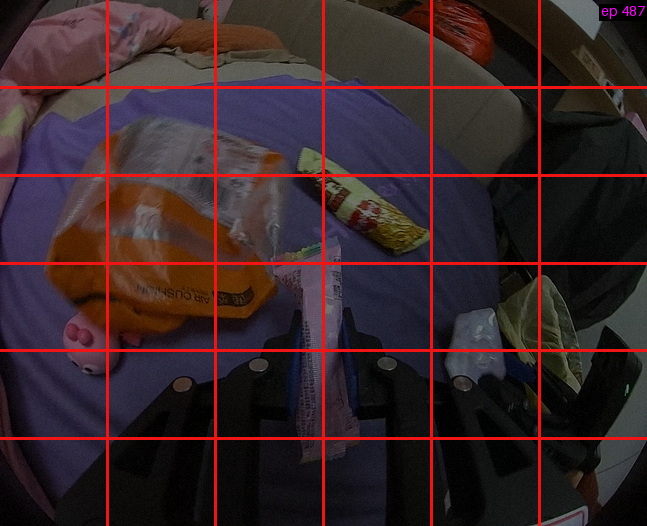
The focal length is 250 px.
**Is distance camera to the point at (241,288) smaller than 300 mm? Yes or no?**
yes

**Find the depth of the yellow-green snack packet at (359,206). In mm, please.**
Relative to the camera, the yellow-green snack packet at (359,206) sits at a depth of 227 mm.

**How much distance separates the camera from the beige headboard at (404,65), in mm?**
In this image, the depth of the beige headboard at (404,65) is roughly 595 mm.

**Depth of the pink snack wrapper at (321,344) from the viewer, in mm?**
The depth of the pink snack wrapper at (321,344) is 100 mm.

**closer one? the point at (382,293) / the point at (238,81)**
Comparing the point at (382,293) and the point at (238,81), the smaller distance from the camera belongs to the point at (382,293).

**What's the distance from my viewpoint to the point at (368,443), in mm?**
The distance between the lens and the point at (368,443) is 123 mm.

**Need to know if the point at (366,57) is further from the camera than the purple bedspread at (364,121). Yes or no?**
yes

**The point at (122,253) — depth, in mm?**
Along the camera's viewing axis, the point at (122,253) is 87 mm out.

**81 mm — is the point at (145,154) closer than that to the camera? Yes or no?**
no

